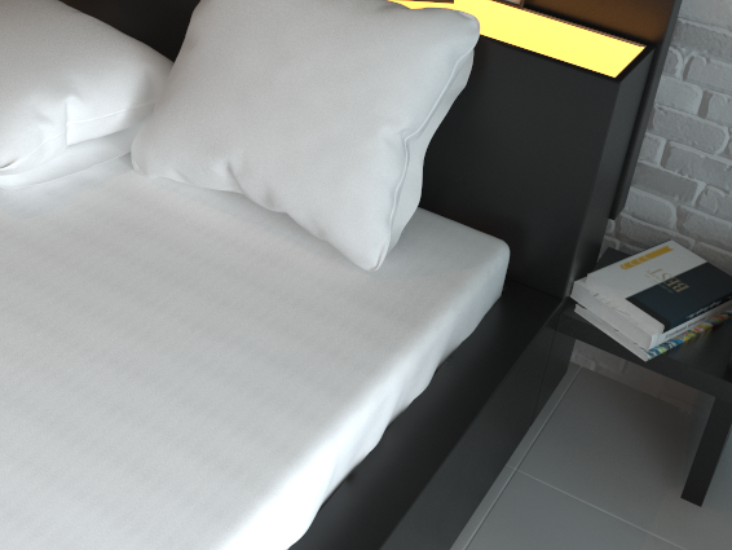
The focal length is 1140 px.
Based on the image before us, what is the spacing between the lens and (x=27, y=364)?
159 centimetres

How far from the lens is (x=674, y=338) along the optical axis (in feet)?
6.76

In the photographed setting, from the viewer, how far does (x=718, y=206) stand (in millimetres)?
2181

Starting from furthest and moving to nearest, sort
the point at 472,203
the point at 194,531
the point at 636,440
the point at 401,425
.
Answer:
1. the point at 636,440
2. the point at 472,203
3. the point at 401,425
4. the point at 194,531

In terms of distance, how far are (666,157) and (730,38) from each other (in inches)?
10.6

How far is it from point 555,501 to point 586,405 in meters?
0.30

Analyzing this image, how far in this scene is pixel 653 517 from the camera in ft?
7.05

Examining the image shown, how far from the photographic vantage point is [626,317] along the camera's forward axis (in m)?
2.03

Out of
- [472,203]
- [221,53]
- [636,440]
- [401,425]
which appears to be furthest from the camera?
[636,440]

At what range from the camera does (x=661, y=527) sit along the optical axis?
2.13 metres

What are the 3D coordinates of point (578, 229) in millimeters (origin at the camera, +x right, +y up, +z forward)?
(373, 80, 2007)

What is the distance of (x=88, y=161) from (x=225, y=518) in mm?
852

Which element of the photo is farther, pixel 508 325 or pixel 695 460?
pixel 695 460

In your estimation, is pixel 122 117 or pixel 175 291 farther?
pixel 122 117

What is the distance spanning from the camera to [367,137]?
1.83m

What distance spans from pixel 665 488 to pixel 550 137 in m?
0.73

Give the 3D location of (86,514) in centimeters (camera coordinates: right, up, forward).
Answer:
(-33, -28, 138)

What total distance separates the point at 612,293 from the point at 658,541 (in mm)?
447

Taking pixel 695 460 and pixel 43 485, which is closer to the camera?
pixel 43 485

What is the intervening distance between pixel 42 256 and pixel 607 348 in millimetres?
998

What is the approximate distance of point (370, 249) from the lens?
6.09ft

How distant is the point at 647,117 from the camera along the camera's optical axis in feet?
6.98

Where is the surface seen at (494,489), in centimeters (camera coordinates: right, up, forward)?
(24, -39, 215)
